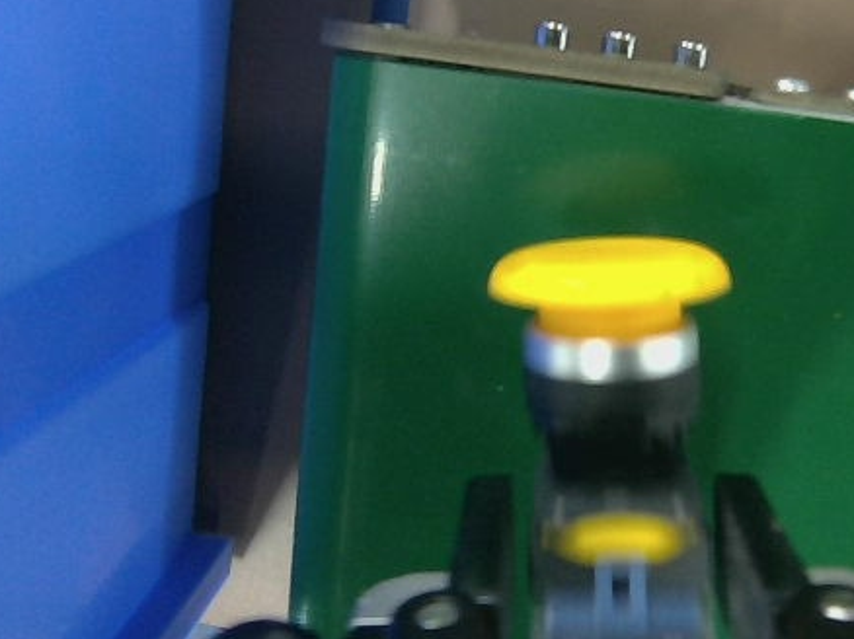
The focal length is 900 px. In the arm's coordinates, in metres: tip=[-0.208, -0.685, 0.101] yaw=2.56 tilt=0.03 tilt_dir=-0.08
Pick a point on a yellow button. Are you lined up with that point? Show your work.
Yellow button: pixel (593, 287)
Where the gripper would land: (609, 531)
Gap right in the picture ≈ -0.002 m
Gap up in the picture ≈ 0.043 m
Picture right, in the arm's axes = (cos(yaw), sin(yaw)) = (cos(2.56), sin(2.56)) = (-0.836, 0.549)
Picture up, in the arm's axes = (-sin(yaw), cos(yaw)) = (-0.549, -0.836)
Move = gap right * picture right + gap up * picture up = -0.002 * (-0.836, 0.549) + 0.043 * (-0.549, -0.836) = (-0.022, -0.037) m
Goal = tip + move = (-0.208, -0.685) + (-0.022, -0.037) = (-0.230, -0.722) m
Length of the move = sqrt((-0.022)^2 + (-0.037)^2) = 0.043 m
Lined up (within 0.02 m)? 0.043 >= 0.02, so no
